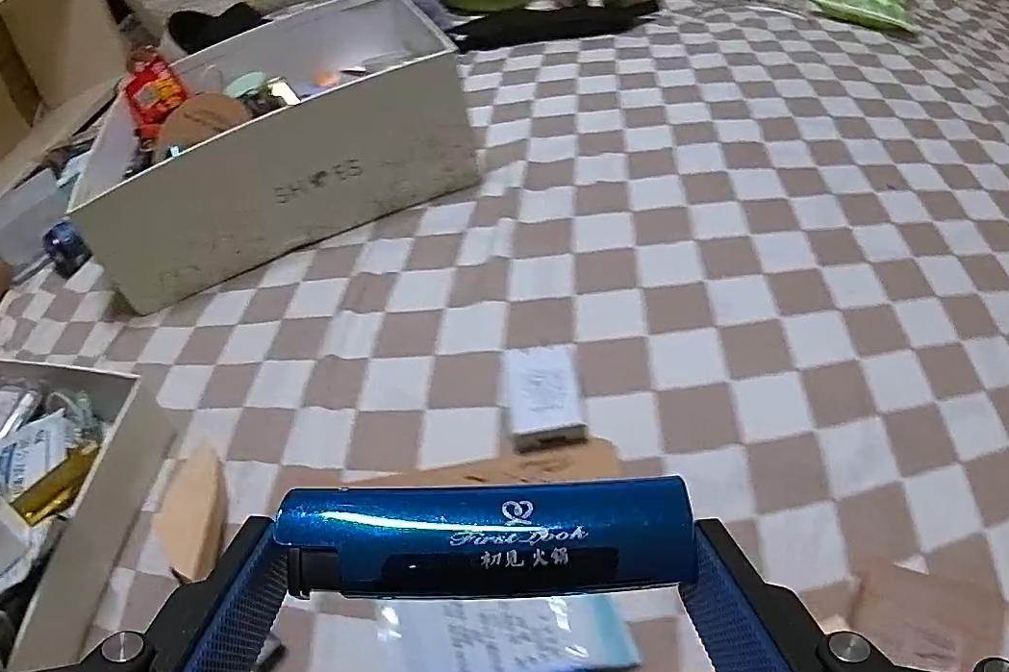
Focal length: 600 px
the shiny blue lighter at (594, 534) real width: 2.0 centimetres
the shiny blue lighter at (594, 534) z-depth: 10.0 centimetres
